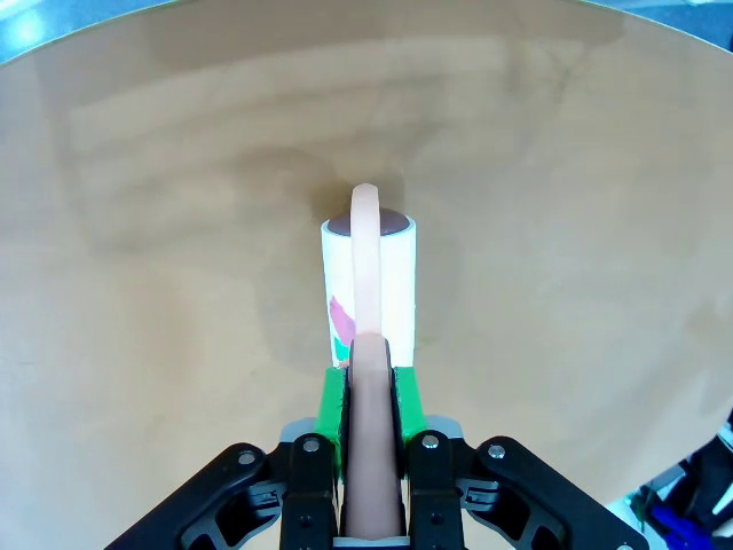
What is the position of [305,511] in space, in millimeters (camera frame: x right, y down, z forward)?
(-14, 52, 84)

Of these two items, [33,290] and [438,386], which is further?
[438,386]

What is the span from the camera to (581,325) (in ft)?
0.971

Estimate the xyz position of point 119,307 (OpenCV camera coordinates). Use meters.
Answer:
(-0.143, 0.015, 0.213)

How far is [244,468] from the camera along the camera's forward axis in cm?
9.6

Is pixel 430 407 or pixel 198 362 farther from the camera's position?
pixel 430 407

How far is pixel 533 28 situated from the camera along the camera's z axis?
198 mm

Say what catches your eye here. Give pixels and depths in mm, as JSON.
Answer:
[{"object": "pink scrap", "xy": [339, 319], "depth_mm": 173}]

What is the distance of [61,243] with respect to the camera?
190 mm

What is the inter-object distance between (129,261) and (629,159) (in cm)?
33.0

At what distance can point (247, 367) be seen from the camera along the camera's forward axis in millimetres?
246

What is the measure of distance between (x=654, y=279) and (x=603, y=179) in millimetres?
121

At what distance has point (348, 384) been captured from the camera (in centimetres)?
14.0

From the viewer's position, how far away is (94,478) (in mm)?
256

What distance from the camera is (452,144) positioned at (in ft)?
0.717

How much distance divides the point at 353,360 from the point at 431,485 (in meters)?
0.062

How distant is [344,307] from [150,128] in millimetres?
133

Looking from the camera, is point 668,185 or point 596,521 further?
point 668,185
